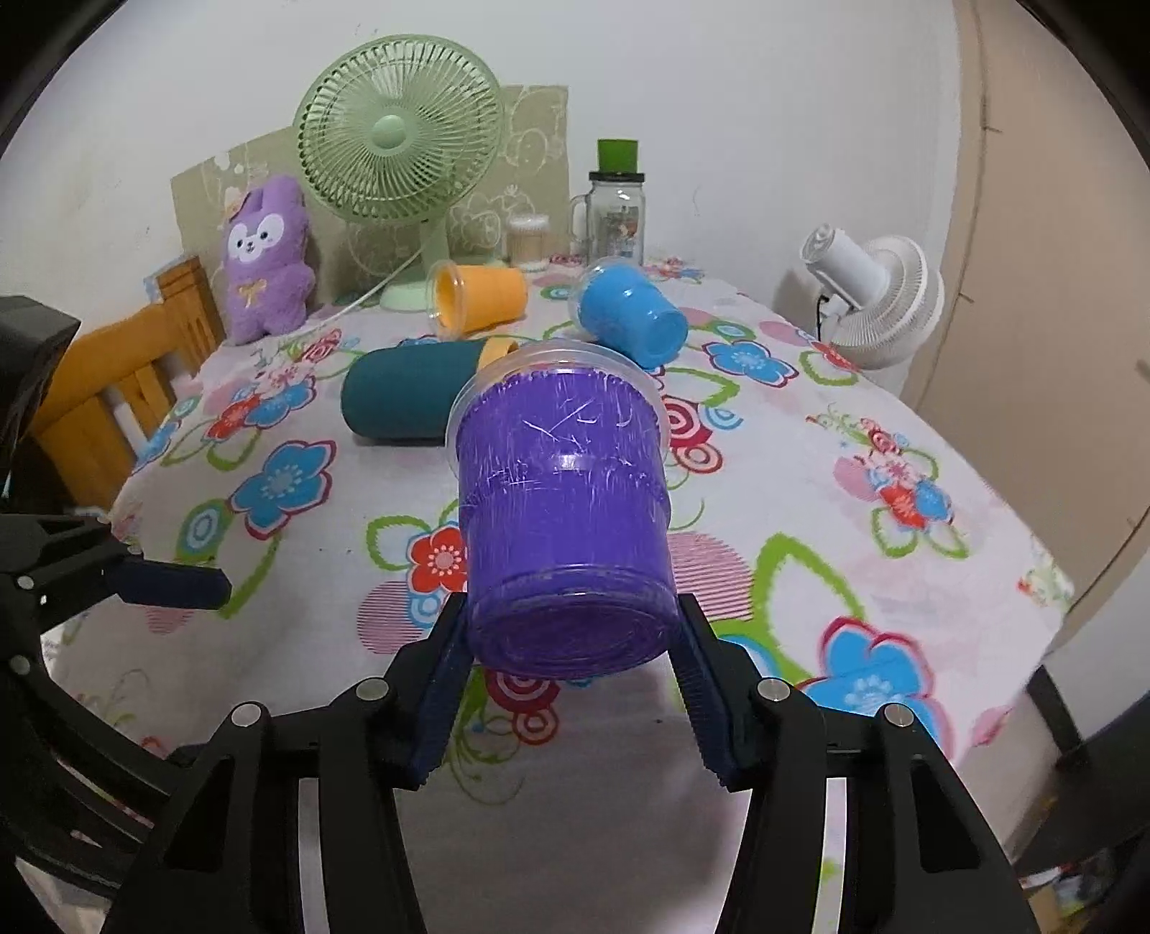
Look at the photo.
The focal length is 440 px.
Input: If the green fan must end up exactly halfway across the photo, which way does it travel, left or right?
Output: Right
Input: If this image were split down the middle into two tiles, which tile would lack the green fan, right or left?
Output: Right
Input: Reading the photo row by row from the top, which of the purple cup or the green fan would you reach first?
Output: The green fan
